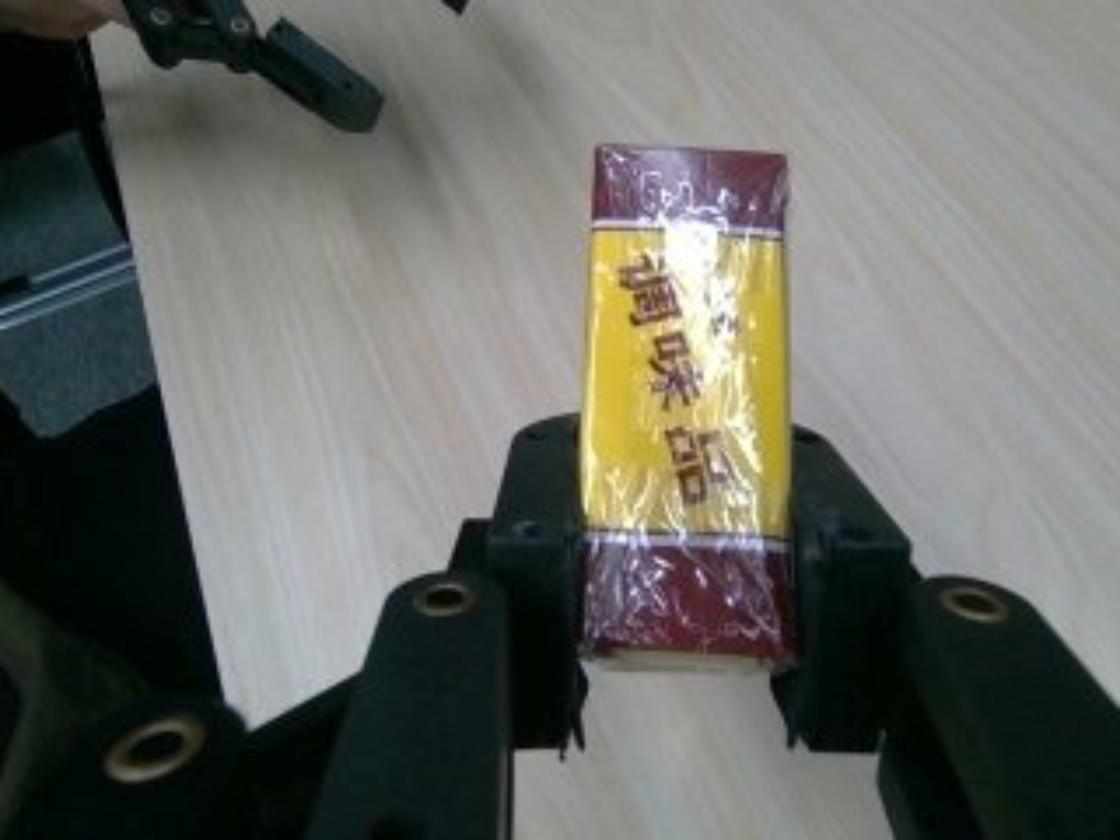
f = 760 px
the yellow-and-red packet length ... 6.2 cm.
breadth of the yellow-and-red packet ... 2.3 cm.
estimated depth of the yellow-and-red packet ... 8.7 cm.
